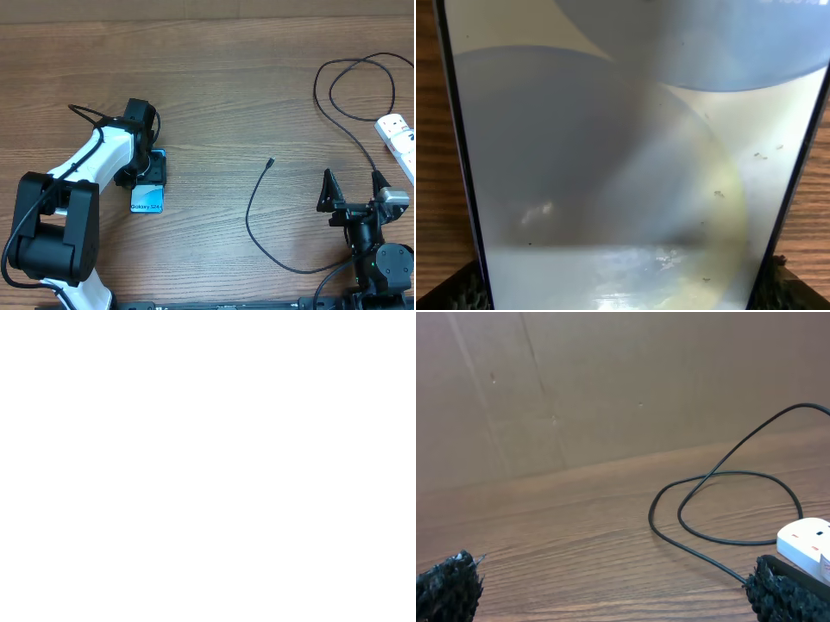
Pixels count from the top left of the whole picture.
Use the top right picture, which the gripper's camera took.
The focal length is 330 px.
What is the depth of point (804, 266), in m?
0.098
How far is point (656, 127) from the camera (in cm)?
7.0
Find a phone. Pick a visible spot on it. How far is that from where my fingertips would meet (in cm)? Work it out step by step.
Where the fingertips would meet: pixel (605, 279), depth ≈ 9.5 cm
Phone: pixel (618, 183), depth ≈ 7.5 cm
Forward = object depth - fingertip depth = 7.5 - 9.5 = -2.0 cm
Right of the fingertips ≈ 0.3 cm
Down from the fingertips ≈ -2.9 cm
Total distance = sqrt(forward^2 + right^2 + down^2) = sqrt((-2.0)^2 + 0.3^2 + (-2.9)^2) = 3.5 cm
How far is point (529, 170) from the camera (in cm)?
7.4
